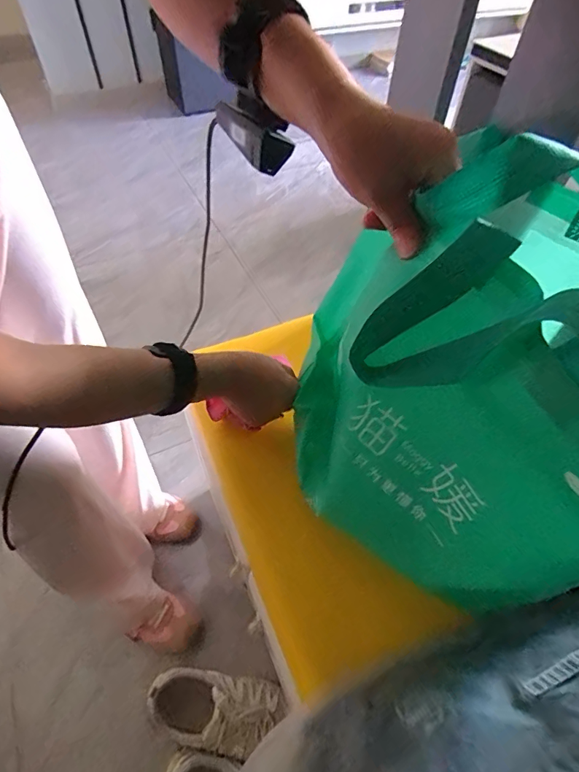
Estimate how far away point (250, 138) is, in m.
0.321
